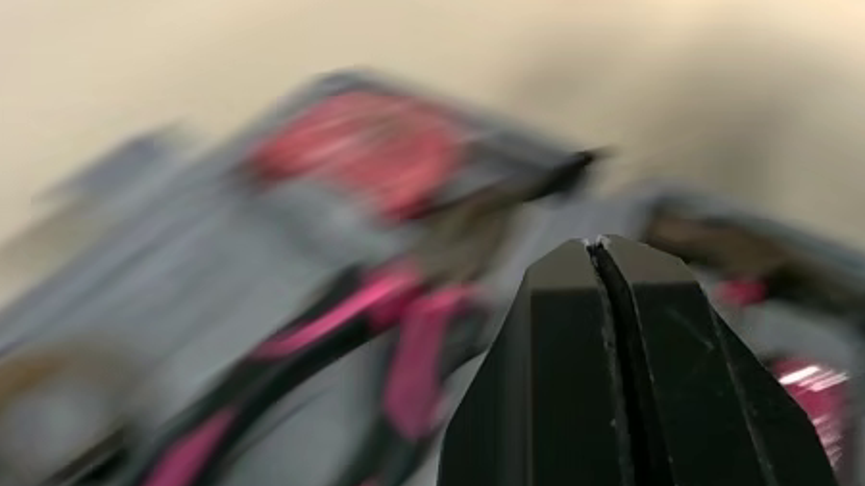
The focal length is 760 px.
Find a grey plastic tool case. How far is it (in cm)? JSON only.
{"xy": [204, 264], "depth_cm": 22.3}
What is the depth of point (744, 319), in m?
0.234
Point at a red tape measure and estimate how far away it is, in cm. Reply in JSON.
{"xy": [389, 150], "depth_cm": 27.2}
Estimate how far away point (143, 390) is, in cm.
18.5
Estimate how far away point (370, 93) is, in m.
0.298
